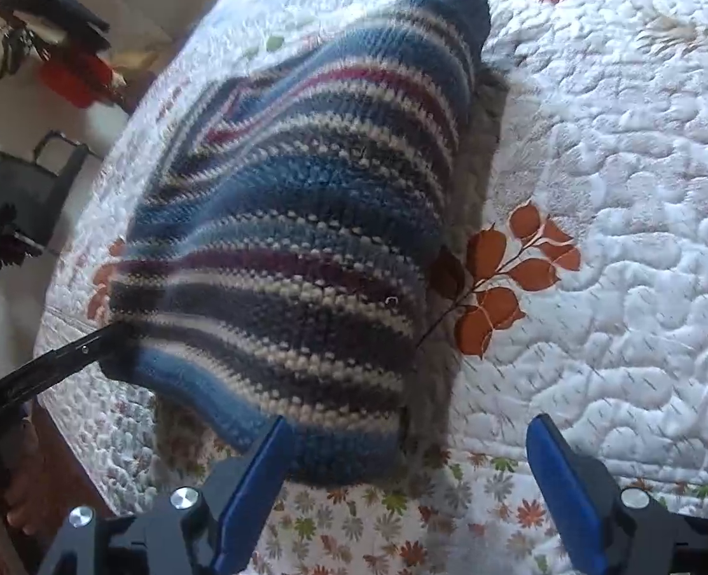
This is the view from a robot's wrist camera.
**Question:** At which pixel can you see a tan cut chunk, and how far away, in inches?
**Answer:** not visible

**Question:** Find the depth of the garment at column 306, row 211. I need it in inches.
**Answer:** 5.8

